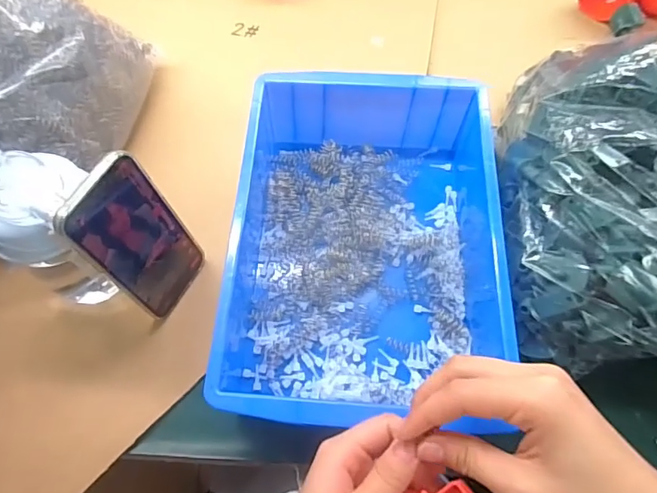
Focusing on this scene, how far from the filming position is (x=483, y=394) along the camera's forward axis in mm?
239

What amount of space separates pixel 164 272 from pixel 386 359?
0.647 ft

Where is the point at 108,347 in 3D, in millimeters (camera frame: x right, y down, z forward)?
(-188, 86, 404)

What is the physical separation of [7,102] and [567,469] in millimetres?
452

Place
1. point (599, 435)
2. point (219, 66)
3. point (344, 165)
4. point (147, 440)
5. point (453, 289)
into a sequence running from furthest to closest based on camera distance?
point (219, 66) → point (344, 165) → point (453, 289) → point (147, 440) → point (599, 435)

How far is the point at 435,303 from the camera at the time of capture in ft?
1.376

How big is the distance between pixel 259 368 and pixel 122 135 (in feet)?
0.920

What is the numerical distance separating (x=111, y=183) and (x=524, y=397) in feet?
0.923

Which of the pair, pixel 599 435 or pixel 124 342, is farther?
pixel 124 342

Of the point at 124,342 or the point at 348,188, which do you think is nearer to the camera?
the point at 124,342

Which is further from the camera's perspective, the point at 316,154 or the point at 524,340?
the point at 316,154

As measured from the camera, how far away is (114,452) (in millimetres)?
367

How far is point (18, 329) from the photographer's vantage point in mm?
408

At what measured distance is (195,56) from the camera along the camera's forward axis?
1.854ft

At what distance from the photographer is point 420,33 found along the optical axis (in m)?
0.612

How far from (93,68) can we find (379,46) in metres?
0.332

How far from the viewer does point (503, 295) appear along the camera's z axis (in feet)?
1.141

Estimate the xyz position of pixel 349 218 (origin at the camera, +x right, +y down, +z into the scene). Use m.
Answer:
(0.018, -0.026, 0.444)

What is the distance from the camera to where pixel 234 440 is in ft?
1.282

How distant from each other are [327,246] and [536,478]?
251 millimetres

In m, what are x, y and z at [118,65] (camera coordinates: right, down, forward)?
(-0.204, -0.176, 0.460)

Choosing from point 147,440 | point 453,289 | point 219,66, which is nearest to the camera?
point 147,440

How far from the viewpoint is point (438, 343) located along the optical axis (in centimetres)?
40.5
